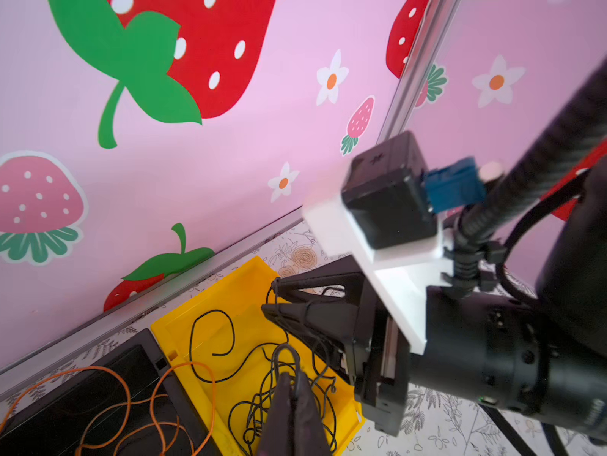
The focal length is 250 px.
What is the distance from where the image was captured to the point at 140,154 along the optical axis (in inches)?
9.27

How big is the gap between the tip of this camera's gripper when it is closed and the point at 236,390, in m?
0.205

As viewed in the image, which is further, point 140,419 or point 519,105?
point 519,105

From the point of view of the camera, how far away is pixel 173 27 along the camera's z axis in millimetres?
202

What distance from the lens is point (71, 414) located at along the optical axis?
0.183 metres

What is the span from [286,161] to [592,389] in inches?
13.90

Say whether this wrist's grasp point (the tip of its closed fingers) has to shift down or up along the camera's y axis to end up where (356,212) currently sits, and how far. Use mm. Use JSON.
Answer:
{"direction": "up", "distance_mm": 60}

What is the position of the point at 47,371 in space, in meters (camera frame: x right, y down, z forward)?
(-0.269, 0.140, 0.249)

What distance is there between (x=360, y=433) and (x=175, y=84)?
358 millimetres

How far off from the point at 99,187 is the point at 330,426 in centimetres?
29.0

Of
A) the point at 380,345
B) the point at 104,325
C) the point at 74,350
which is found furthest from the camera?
the point at 104,325

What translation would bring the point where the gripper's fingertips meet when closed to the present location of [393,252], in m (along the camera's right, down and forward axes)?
(0.038, -0.046, 0.004)

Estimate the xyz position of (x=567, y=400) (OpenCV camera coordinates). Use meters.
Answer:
(0.115, 0.070, 0.113)

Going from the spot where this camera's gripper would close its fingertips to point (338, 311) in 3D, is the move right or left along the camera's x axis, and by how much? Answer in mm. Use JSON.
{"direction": "right", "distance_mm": 25}

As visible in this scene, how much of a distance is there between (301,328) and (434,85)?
48.4 cm

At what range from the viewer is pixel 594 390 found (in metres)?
0.110

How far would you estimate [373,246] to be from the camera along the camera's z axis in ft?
0.324

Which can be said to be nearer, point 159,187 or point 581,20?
point 159,187

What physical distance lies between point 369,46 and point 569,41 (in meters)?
0.244

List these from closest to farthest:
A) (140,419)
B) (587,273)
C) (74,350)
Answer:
1. (587,273)
2. (140,419)
3. (74,350)

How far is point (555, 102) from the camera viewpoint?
370 millimetres

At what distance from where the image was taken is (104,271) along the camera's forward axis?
0.274m

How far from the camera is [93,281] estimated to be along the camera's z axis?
0.270 m

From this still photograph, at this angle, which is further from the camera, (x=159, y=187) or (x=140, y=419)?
(x=159, y=187)

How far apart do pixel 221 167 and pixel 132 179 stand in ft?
0.314

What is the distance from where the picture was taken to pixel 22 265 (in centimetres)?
21.5

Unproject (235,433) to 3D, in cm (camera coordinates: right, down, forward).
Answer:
(-6.5, 18.4, 23.4)
